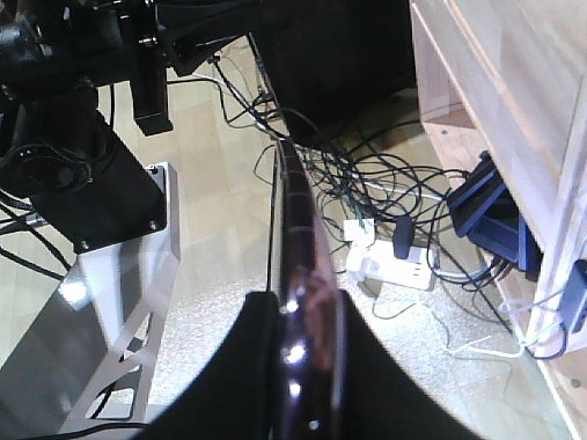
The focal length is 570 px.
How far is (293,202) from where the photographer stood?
11.6cm

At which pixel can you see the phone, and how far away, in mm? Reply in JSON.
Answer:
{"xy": [296, 221], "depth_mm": 109}

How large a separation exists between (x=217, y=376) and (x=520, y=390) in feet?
3.918

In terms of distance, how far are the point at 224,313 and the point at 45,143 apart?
0.993 meters

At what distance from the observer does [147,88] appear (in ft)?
1.224

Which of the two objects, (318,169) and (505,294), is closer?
(505,294)

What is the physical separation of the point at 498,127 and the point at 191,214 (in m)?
0.927

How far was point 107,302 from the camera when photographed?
487mm

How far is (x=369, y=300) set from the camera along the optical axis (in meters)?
1.279

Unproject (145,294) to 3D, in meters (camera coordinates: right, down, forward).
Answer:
(-0.124, 0.062, 0.485)

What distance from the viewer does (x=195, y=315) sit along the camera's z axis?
4.466 feet

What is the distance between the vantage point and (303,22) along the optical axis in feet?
4.144

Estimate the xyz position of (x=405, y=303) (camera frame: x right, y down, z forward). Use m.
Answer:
(0.243, 0.182, 1.253)

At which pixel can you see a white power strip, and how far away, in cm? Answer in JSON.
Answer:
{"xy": [389, 266], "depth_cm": 126.9}

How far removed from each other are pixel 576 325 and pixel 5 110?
62.2cm

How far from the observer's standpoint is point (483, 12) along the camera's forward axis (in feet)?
2.334

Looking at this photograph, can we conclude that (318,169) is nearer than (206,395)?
No

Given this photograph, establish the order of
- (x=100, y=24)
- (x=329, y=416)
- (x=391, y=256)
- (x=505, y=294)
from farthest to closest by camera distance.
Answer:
(x=391, y=256) > (x=505, y=294) > (x=100, y=24) > (x=329, y=416)

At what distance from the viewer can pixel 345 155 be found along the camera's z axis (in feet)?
4.917
